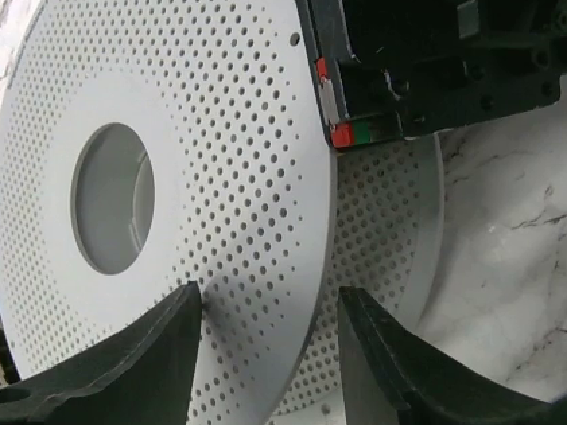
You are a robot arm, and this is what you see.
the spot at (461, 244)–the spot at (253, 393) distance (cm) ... 9.5
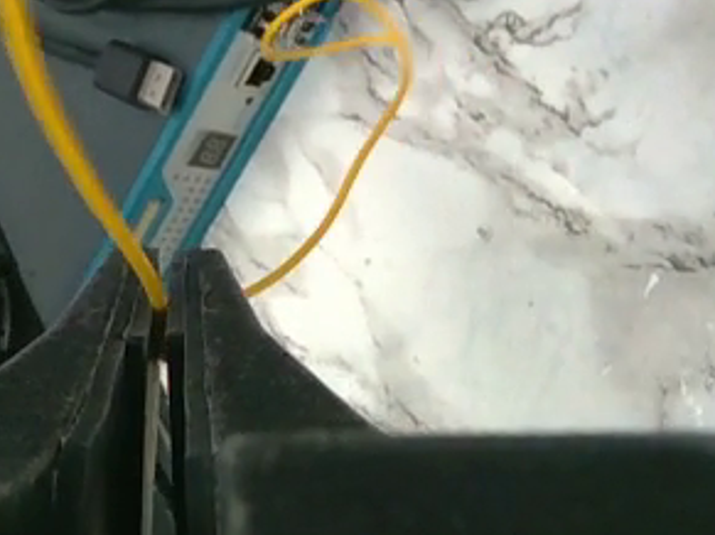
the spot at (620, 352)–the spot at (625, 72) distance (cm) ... 7.3
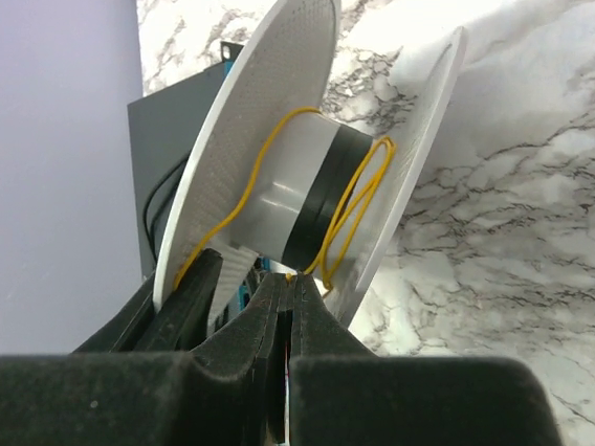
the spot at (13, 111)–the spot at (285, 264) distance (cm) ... 61.3
